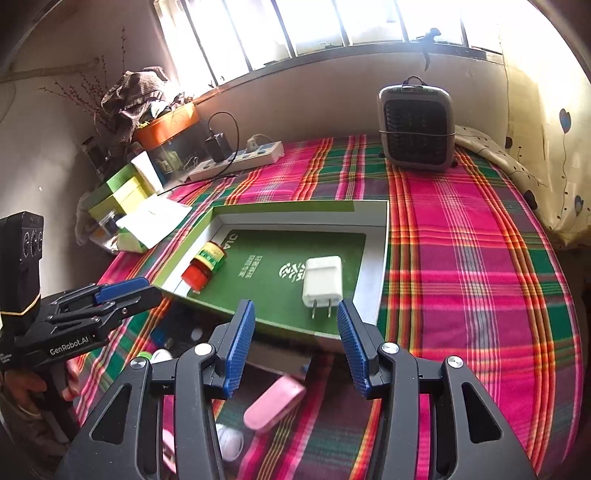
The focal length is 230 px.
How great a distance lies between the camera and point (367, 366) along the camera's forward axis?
69 millimetres

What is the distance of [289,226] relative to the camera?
0.285 metres

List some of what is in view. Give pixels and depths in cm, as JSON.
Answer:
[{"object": "white plug adapter", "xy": [322, 281], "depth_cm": 18.8}, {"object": "small grey heater", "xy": [416, 127], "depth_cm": 25.8}, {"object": "red cap", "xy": [195, 278], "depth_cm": 23.5}, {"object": "shallow green box", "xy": [382, 251], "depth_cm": 21.4}, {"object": "pink case", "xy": [275, 403], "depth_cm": 12.5}]

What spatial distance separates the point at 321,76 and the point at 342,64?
0.062 m

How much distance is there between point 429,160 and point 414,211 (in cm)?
10.8

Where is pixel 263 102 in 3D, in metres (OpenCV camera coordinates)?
(-0.085, -0.405, 0.535)

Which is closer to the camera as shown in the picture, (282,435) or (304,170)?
(282,435)

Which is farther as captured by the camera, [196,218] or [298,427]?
[196,218]

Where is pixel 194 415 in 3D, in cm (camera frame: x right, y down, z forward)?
(-2.7, 4.6, 4.5)

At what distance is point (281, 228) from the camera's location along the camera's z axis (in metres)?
0.290

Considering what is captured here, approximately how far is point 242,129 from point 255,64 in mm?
213

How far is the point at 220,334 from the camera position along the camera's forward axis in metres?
0.087

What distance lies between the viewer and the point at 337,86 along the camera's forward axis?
0.430 metres

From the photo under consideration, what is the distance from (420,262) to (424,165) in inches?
7.25

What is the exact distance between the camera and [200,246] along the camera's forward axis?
29.9 centimetres

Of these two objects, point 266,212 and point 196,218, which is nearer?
point 266,212

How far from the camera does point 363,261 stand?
214 millimetres

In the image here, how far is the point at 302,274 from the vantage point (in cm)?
22.6
